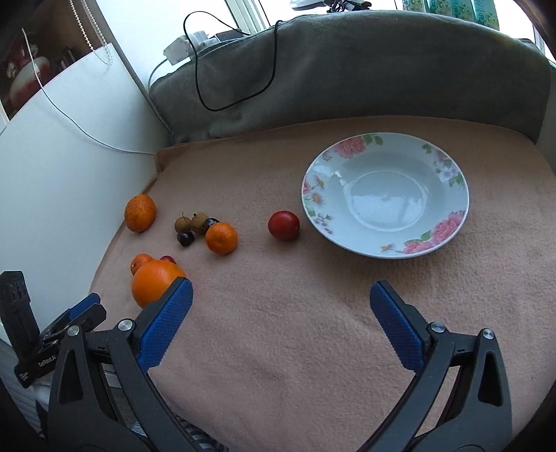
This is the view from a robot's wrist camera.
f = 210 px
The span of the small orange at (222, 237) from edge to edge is 37 mm.
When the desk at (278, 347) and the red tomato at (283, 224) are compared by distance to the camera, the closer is the desk.
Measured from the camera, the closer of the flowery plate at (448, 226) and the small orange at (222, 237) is the flowery plate.
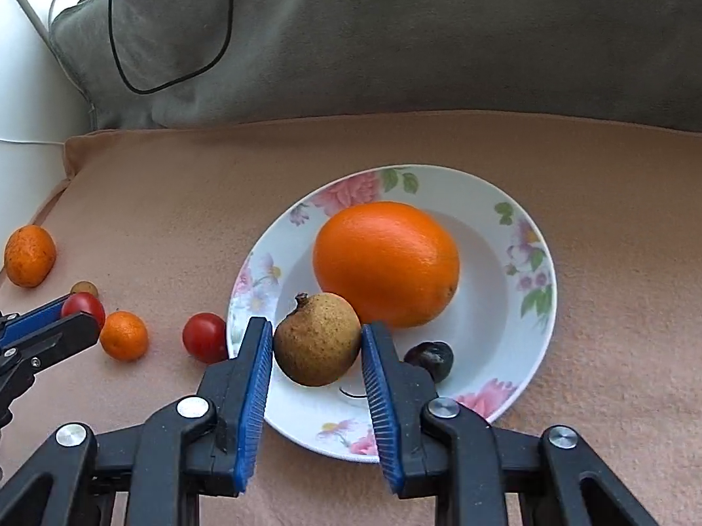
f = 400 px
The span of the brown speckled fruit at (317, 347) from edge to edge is 25 mm.
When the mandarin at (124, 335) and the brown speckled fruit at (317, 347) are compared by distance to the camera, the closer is the brown speckled fruit.
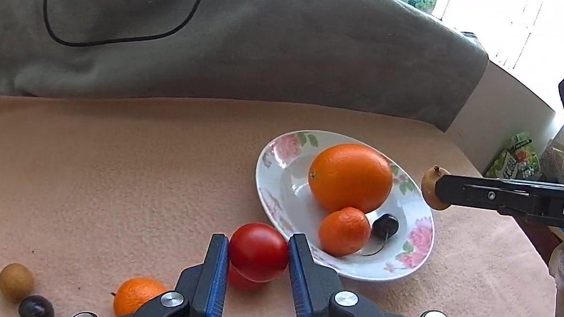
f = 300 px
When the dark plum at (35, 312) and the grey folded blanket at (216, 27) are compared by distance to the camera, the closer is the dark plum.
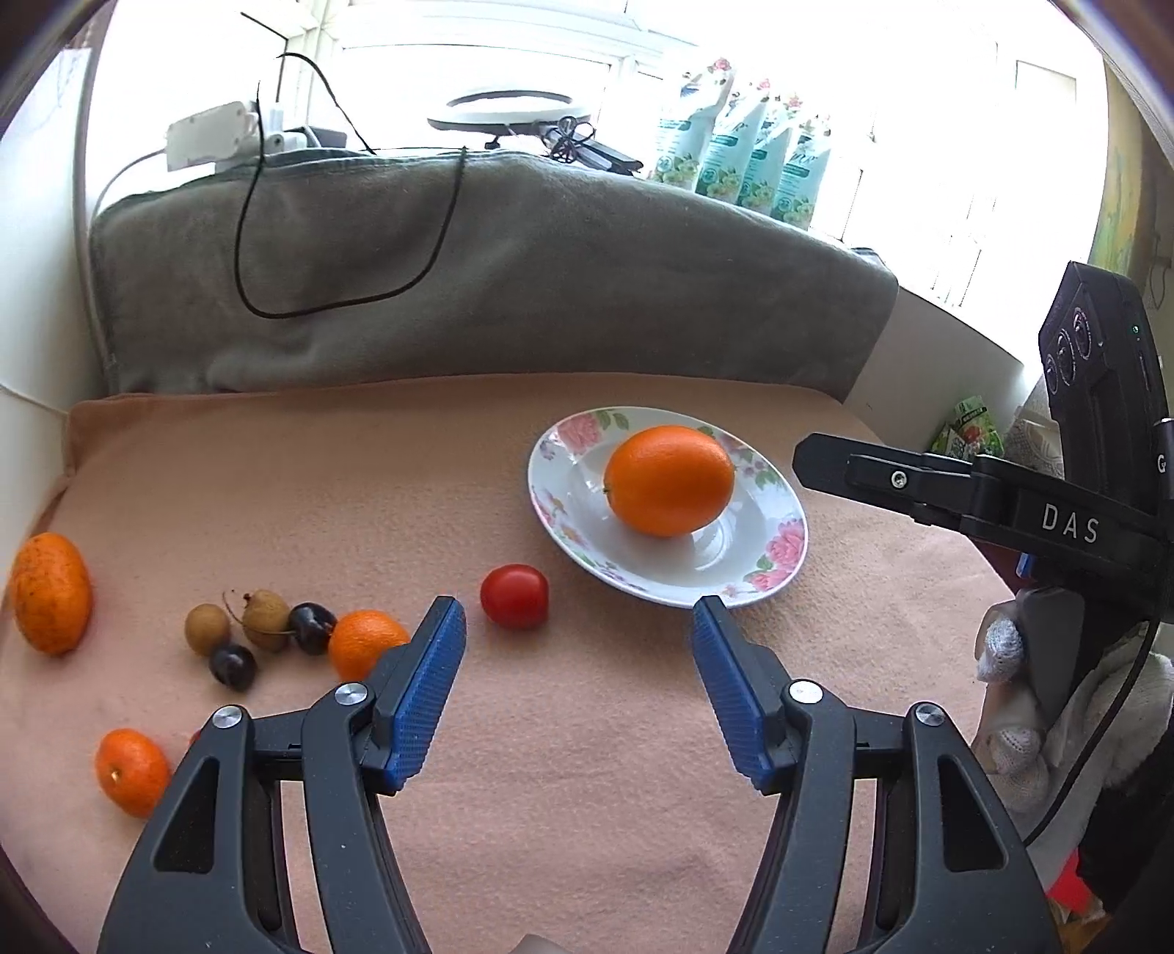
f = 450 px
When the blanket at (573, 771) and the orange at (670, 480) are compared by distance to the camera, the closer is the blanket.
